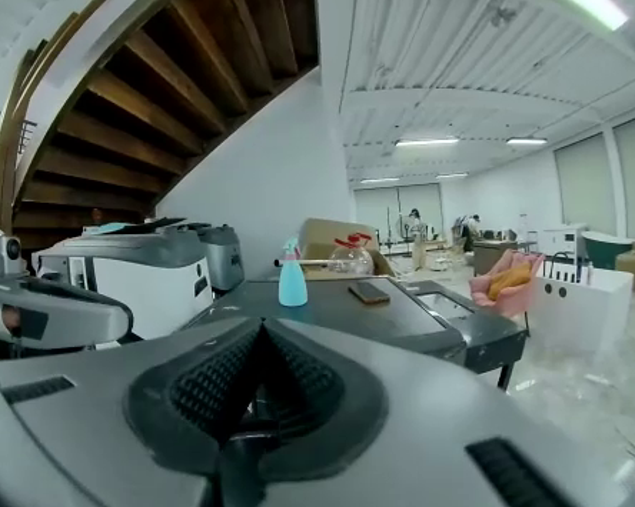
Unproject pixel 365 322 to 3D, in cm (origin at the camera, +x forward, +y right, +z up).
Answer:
(50.9, 11.2, -15.9)

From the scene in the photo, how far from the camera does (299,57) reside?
1.460 meters

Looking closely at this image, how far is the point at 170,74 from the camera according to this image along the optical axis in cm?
75.5

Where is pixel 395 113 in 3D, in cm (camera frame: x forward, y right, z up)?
(295.2, 133.8, 213.8)

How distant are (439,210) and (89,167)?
682.6 cm

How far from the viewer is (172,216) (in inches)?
67.18

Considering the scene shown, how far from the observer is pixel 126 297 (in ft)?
1.669

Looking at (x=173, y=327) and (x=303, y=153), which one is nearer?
(x=173, y=327)

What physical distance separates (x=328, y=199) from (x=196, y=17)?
166.4cm

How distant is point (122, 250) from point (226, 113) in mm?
1591

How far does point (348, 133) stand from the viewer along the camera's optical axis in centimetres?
364.4

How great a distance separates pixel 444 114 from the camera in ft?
9.909

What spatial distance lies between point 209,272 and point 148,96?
122.8 cm

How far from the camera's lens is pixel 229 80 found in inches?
43.25

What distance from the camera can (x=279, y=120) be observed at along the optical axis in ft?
5.442

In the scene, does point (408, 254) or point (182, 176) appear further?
point (408, 254)

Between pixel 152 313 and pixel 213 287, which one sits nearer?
pixel 152 313

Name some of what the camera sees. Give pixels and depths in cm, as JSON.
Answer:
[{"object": "machine", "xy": [385, 312], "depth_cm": 55.8}]
